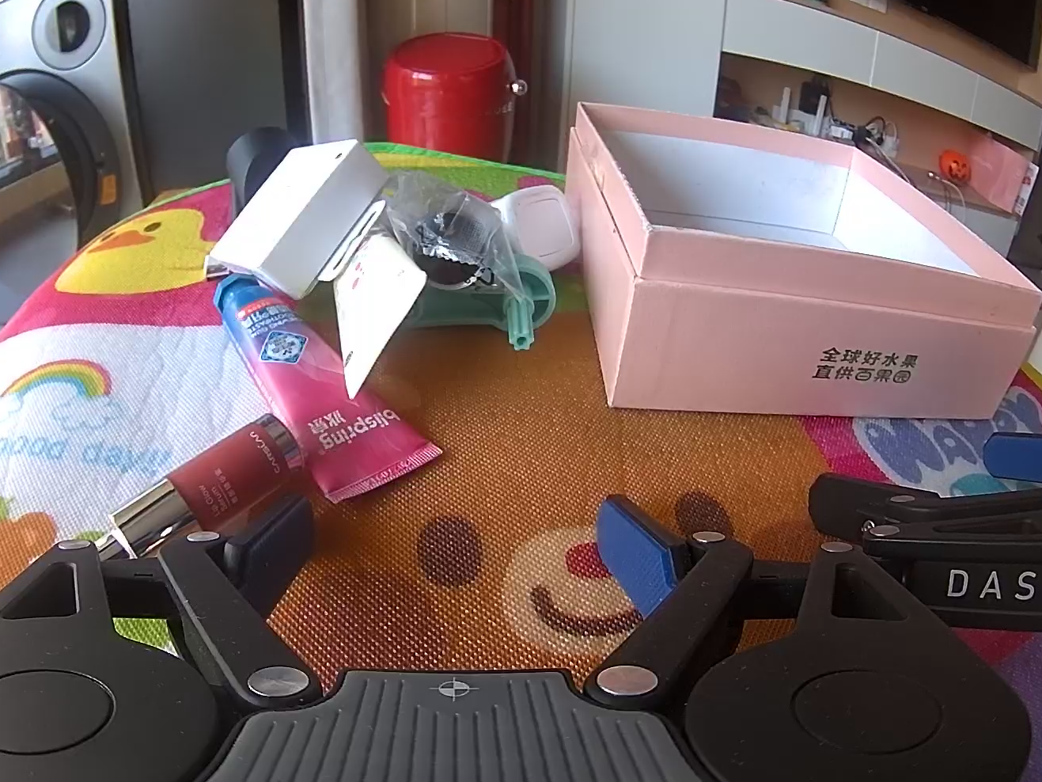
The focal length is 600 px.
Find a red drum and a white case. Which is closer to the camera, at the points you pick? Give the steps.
Red drum: at (451, 90), depth ≈ 97.0 cm
White case: at (542, 221), depth ≈ 26.4 cm
Compare the depths: 26.4 < 97.0
Closer: white case
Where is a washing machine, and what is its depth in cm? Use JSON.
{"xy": [32, 138], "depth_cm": 88.1}
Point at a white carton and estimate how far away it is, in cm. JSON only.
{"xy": [308, 217], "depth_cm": 22.7}
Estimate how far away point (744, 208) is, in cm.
33.8
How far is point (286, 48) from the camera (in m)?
0.951
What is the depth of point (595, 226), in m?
0.246
